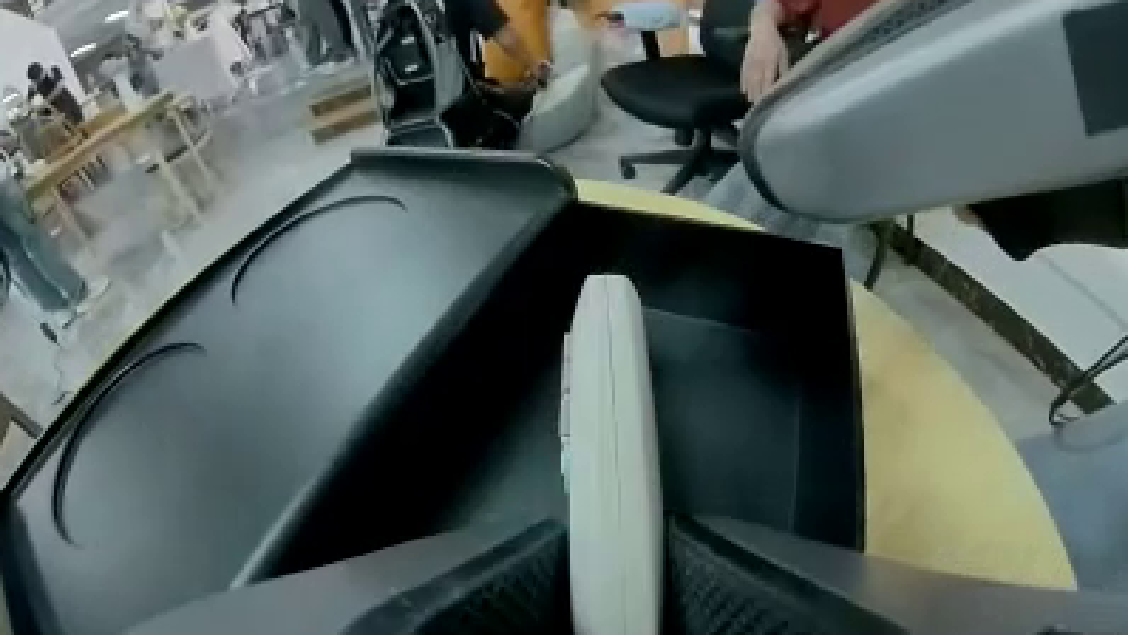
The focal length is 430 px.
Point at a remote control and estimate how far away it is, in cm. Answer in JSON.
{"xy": [607, 469], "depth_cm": 9.4}
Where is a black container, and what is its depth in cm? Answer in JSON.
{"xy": [276, 415], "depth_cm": 12.4}
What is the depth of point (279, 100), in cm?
291.5
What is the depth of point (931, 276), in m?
1.170
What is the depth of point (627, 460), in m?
0.095
